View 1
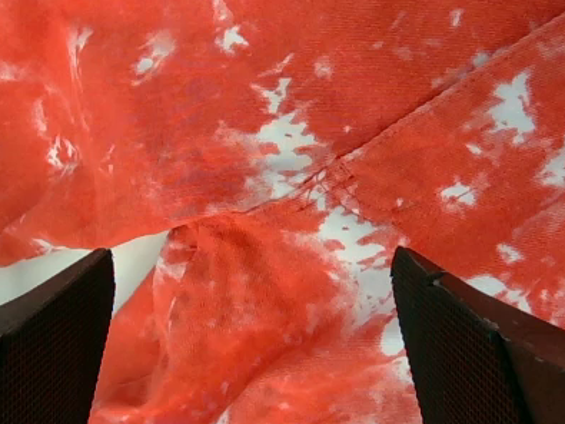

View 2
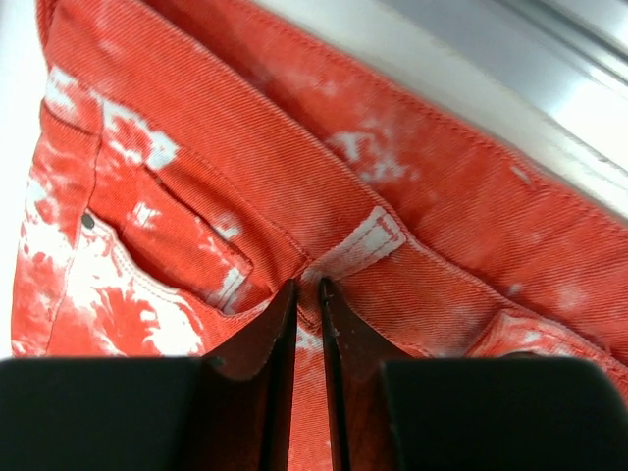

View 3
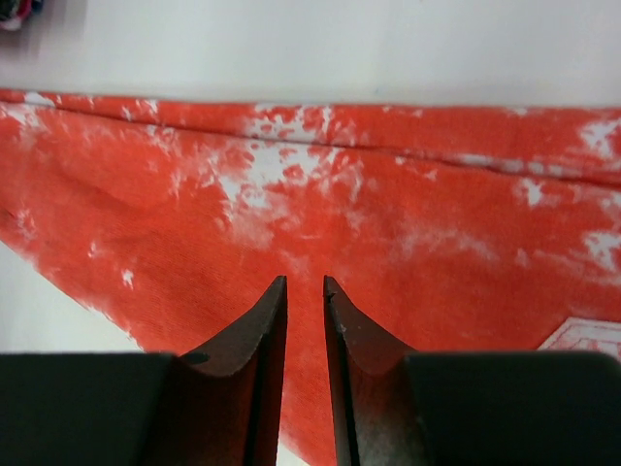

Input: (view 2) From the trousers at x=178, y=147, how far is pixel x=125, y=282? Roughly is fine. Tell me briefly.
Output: The trousers at x=178, y=147 and pixel x=125, y=282 are 8cm apart.
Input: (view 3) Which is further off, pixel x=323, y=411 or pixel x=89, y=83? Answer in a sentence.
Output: Seen from the camera, of pixel x=323, y=411 and pixel x=89, y=83 the further one is pixel x=89, y=83.
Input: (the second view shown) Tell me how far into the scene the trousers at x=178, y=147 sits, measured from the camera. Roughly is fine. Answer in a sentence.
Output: Judging by eye, the trousers at x=178, y=147 are 14cm from the camera.
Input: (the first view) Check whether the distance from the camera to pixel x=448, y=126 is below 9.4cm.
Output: no
